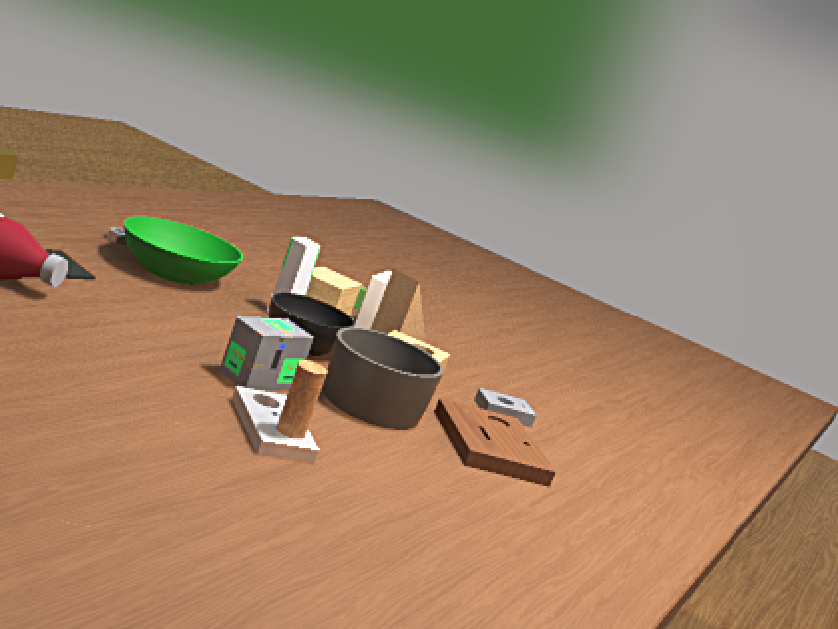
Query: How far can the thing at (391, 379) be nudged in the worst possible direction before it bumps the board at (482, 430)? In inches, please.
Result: 0.9
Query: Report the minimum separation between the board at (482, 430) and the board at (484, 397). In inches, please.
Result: 1.2
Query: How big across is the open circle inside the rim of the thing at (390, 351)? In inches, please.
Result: 4.2
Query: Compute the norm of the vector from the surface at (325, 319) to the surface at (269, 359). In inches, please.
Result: 8.9
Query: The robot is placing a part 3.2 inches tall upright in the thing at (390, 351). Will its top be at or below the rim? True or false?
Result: False.
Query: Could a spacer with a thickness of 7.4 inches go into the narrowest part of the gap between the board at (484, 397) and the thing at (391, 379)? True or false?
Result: False.
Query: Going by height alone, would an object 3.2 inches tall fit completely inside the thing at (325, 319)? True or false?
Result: False.
